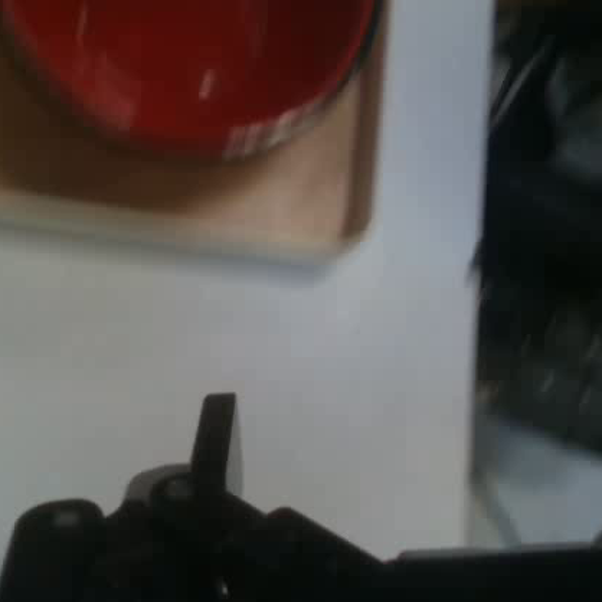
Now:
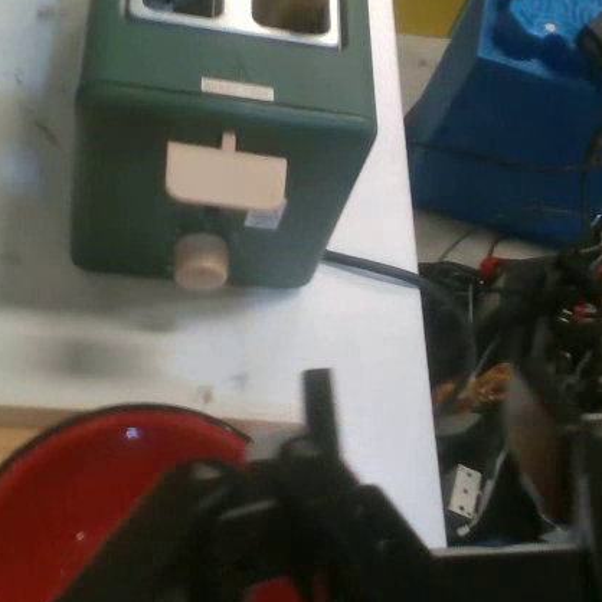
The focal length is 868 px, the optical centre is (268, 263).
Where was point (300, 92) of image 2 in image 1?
out of view
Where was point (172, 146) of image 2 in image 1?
out of view
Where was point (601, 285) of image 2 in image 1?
out of view
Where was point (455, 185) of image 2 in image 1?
out of view
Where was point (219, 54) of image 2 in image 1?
out of view
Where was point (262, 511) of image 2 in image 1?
moved
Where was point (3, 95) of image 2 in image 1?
out of view
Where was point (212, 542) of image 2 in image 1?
moved
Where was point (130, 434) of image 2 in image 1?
out of view
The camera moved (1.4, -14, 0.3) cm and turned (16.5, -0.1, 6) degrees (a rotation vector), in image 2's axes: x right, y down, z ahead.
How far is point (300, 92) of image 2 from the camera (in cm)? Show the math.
Match in image 1: out of view, so can't triangulate
Depth ≈ 36.5 cm
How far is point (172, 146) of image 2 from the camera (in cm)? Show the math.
Match in image 1: out of view, so can't triangulate
Depth ≈ 35.9 cm
